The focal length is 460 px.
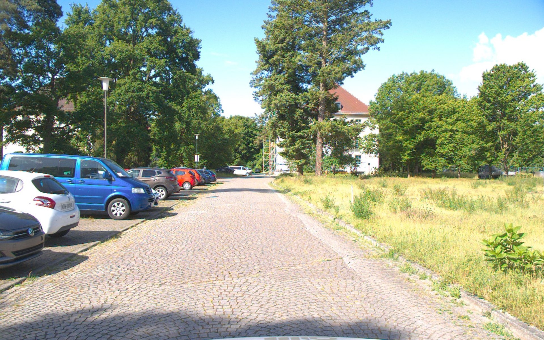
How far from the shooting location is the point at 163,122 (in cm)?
6368

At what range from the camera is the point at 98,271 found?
7.19 metres

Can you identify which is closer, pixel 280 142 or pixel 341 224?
pixel 341 224

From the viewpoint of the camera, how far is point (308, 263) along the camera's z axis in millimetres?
7619

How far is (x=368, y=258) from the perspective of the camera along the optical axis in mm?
8150

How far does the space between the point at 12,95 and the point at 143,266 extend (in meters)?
48.4

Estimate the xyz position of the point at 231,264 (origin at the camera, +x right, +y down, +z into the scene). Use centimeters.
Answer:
(-71, 147, 726)

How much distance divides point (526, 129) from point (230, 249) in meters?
42.0

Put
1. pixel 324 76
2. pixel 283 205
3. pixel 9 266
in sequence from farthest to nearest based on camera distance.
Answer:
pixel 324 76
pixel 283 205
pixel 9 266

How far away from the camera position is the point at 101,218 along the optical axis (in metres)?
15.1

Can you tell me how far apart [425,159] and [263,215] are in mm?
48903

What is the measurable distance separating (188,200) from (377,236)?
15054mm

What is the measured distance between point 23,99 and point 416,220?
46705 millimetres

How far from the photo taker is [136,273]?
22.3 ft

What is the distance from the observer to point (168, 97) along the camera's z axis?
72.9 m

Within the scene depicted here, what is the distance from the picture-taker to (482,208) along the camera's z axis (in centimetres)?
1506

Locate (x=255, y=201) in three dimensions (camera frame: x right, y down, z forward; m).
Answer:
(-0.96, 1.52, 21.39)

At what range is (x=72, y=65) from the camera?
54.4m

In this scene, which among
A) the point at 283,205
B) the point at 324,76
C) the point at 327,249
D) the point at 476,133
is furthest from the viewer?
the point at 324,76

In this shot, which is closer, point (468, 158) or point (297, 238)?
point (297, 238)

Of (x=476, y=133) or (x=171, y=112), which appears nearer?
(x=476, y=133)

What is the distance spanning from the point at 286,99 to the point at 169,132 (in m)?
18.6

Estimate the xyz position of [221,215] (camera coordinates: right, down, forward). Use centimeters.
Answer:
(-186, 154, 1533)
